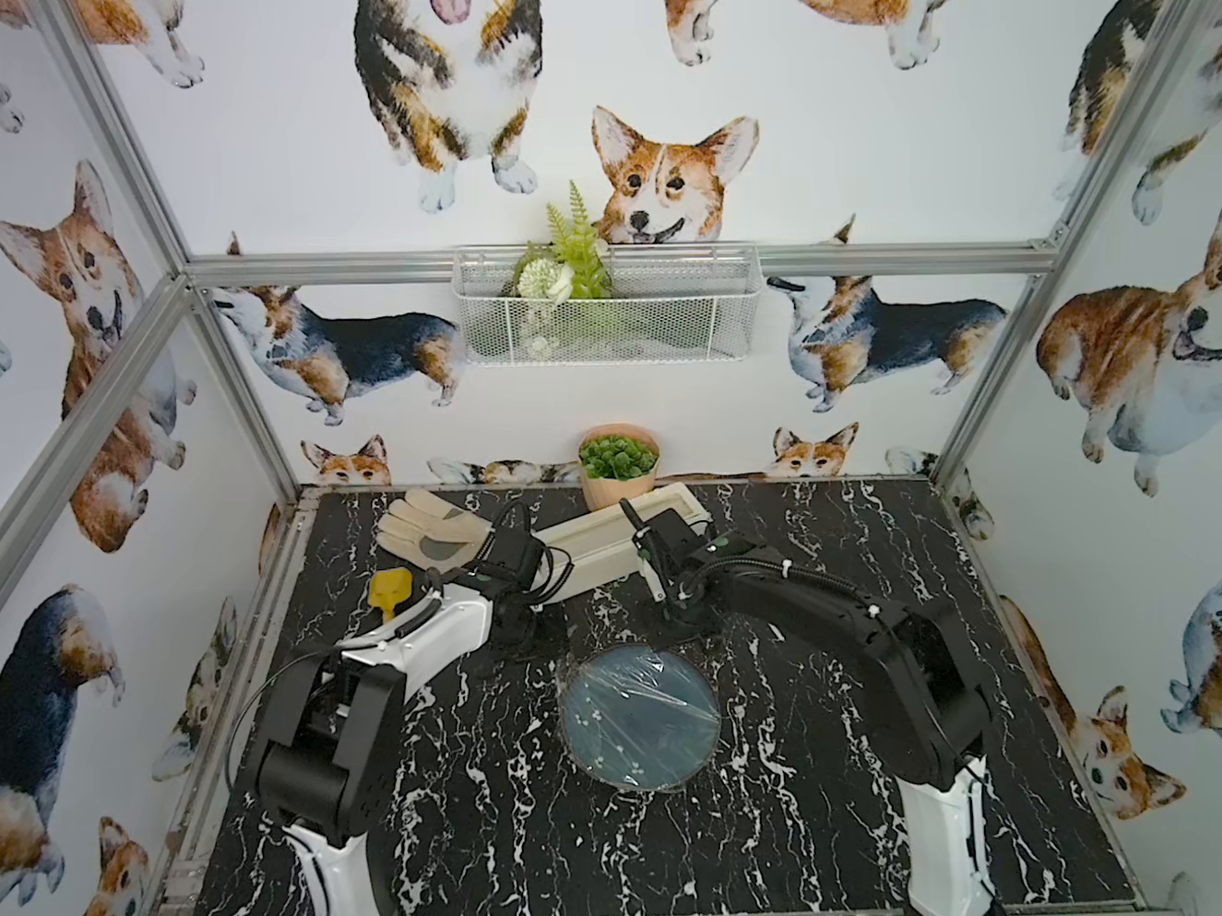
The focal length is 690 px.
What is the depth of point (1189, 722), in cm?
78.2
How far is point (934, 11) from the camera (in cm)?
75.5
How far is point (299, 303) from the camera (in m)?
1.00
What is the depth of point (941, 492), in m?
1.27
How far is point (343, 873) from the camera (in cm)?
55.4
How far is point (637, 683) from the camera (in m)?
0.97
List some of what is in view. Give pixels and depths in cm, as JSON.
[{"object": "green fern with white flower", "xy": [566, 263], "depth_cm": 83.5}]
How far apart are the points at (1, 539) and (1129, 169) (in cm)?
129.0
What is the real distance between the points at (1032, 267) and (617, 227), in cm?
57.4
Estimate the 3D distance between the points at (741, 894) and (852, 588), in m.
0.43
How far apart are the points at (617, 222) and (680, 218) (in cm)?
8.4
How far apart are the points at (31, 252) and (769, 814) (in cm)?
103.0
